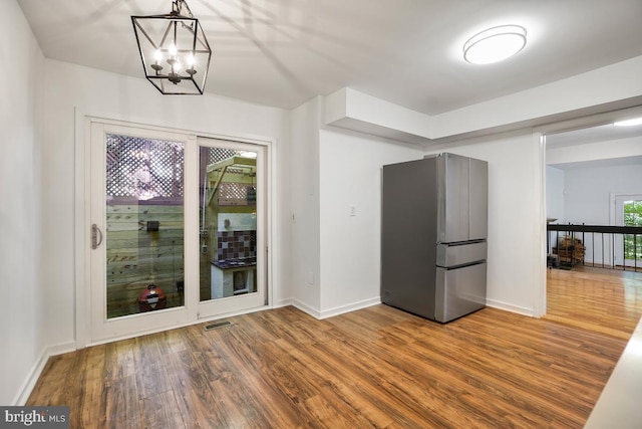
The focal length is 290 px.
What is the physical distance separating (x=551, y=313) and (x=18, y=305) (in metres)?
4.98

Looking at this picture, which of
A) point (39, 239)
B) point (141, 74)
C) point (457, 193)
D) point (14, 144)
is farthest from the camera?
point (457, 193)

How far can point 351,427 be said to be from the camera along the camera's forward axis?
5.47ft

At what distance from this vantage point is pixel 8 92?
1720 millimetres

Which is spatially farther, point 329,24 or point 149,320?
point 149,320

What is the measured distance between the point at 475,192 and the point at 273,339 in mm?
2885

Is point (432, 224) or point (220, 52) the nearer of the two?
point (220, 52)

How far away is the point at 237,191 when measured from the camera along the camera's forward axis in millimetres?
3588

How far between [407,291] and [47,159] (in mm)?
3823

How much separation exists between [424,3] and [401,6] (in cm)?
14

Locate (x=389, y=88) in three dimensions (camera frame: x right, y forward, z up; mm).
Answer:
(742, 3148, 1355)

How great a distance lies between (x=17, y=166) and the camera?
1.88 m

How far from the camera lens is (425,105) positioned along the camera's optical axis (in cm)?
365

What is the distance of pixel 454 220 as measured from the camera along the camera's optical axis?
3270 millimetres

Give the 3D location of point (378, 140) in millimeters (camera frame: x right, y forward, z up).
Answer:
(780, 3943, 1004)

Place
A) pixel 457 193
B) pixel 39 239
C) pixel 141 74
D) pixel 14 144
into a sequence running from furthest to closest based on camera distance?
1. pixel 457 193
2. pixel 141 74
3. pixel 39 239
4. pixel 14 144

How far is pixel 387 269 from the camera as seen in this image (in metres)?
3.84

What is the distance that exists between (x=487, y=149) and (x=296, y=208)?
8.59 ft

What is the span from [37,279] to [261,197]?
218 centimetres

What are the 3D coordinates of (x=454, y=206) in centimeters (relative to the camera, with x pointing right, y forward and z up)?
(150, 327, 9)

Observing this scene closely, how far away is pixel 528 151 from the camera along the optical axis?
3451 mm

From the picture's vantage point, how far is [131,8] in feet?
6.18

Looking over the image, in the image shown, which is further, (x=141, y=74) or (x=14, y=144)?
(x=141, y=74)
